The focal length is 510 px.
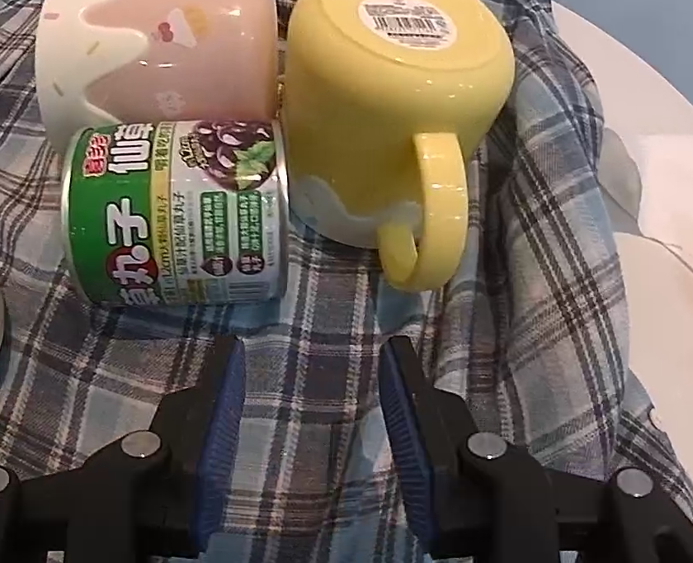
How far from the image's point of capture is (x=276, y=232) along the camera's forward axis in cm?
15.2

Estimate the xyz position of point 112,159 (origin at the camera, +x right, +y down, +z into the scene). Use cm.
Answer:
(-7.2, -3.6, 14.1)

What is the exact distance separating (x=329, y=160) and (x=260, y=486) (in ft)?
0.389

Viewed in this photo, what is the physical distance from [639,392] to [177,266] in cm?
19.8

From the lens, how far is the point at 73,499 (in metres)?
0.069

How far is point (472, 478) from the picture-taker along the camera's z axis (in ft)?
0.254

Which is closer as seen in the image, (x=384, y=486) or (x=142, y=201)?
(x=142, y=201)

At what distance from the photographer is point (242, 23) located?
0.162 metres

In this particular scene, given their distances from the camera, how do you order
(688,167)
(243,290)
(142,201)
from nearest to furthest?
(142,201) → (243,290) → (688,167)

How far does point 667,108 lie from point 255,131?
333 mm

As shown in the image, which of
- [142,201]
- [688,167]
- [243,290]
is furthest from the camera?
[688,167]

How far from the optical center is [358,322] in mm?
203

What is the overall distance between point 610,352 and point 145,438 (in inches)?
5.93

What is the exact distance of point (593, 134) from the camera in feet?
0.705

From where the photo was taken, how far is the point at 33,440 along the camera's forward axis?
0.515 ft

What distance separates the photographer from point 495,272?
0.204m

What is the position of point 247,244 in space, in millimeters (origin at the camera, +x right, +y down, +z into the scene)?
(-30, -11, 150)

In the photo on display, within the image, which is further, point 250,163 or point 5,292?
point 5,292

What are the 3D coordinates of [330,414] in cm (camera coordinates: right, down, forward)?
(-0.5, 4.9, 18.3)

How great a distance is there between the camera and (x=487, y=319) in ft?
0.645

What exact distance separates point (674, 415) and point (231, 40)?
0.855 feet

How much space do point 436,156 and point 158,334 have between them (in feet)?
0.399
